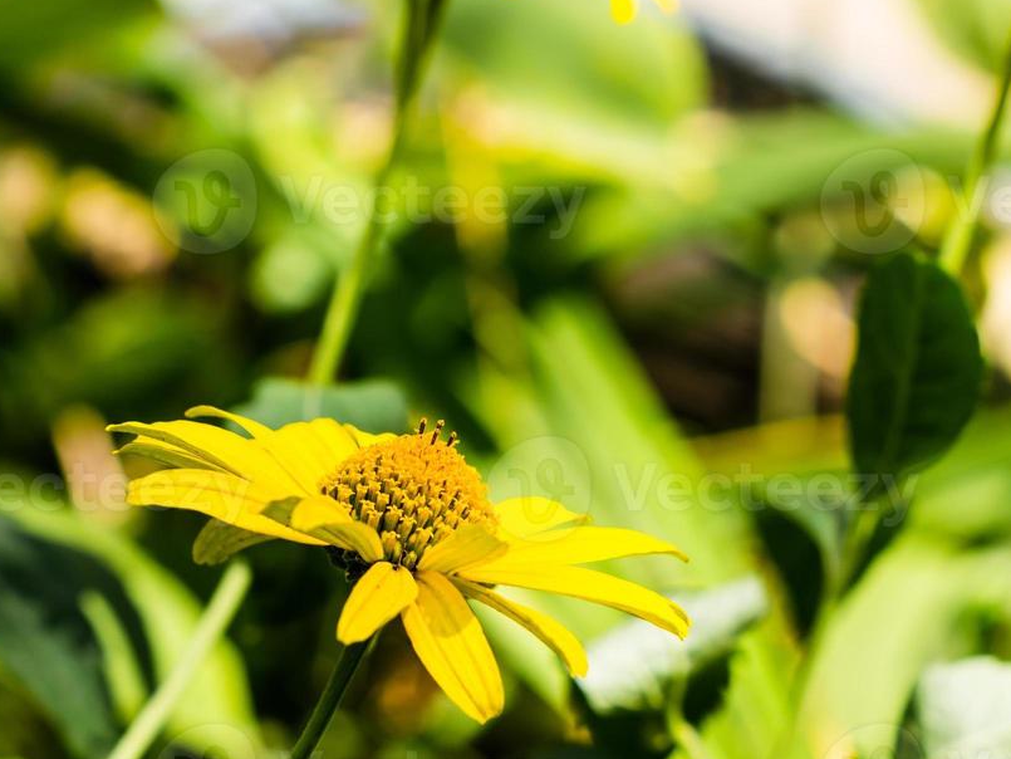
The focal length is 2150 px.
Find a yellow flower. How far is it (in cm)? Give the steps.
Location: (396, 537)
Opposite edges: (111, 427), (681, 637)
Apparent span = √((681 - 111)² + (637 - 427)²) = 607 px
Real span ≈ 6.3 cm
Distance from the camera = focal length × real span / apparent span = 2150 × 6.3 / 607 = 22.3 cm
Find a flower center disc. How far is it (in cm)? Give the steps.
Location: (411, 491)
Opposite edges: (323, 483), (489, 499)
Apparent span = √((489 - 323)² + (499 - 483)²) = 167 px
Real span ≈ 1.8 cm
Distance from the camera = focal length × real span / apparent span = 2150 × 1.8 / 167 = 23.2 cm
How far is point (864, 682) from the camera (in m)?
0.41
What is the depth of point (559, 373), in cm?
44.2
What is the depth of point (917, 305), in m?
0.27
